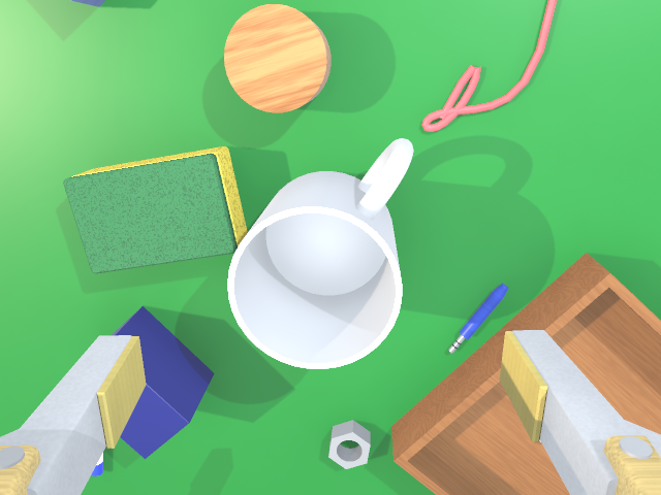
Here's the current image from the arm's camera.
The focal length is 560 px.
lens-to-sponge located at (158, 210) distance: 30.2cm
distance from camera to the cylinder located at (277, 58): 27.4cm
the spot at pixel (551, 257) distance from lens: 33.1cm
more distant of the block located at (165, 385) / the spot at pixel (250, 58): the block located at (165, 385)
